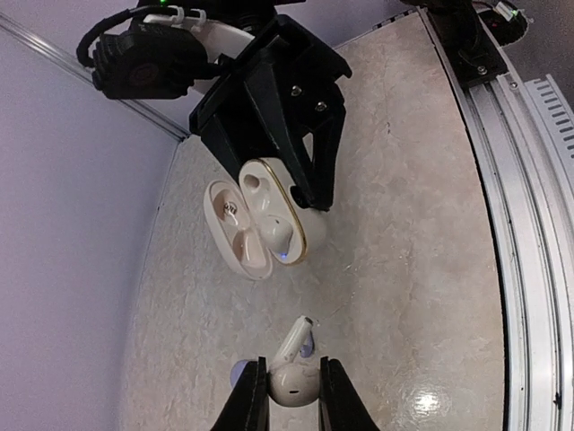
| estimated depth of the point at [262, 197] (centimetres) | 14.9 |
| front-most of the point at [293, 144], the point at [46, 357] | point at [293, 144] |
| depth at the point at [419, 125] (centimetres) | 36.2 |
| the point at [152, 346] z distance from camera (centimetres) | 55.2 |
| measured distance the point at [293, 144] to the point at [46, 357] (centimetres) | 70.1 |
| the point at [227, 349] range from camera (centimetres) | 42.2 |
